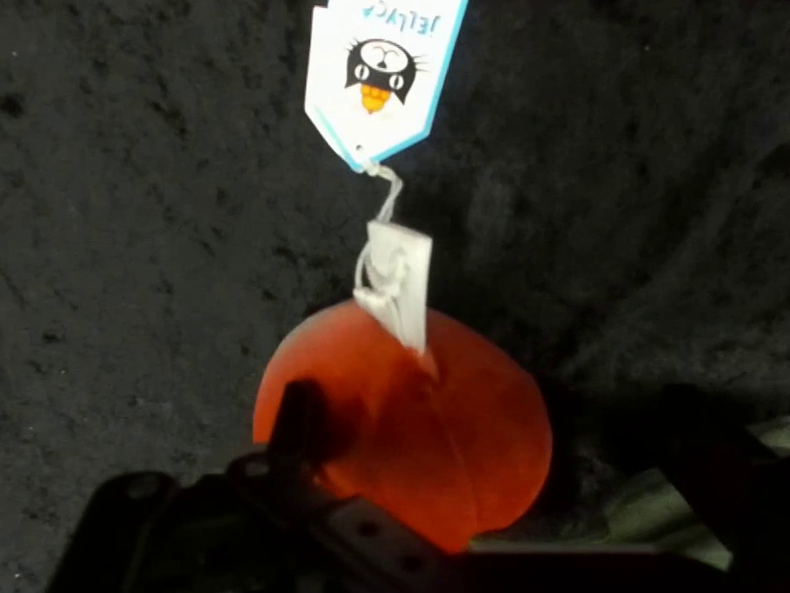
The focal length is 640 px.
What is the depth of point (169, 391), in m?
0.229
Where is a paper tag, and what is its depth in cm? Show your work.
Pixel: (383, 40)
Edges: (308, 75), (442, 89)
Size in the image = √((442 - 308)² + (89 - 75)²) = 135 px
Actual size ≈ 3.7 cm
Distance from the camera = focal length · actual size / size in the image = 640 · 3.7 / 135 = 17.5 cm
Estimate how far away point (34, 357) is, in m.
0.224
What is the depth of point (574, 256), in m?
0.196
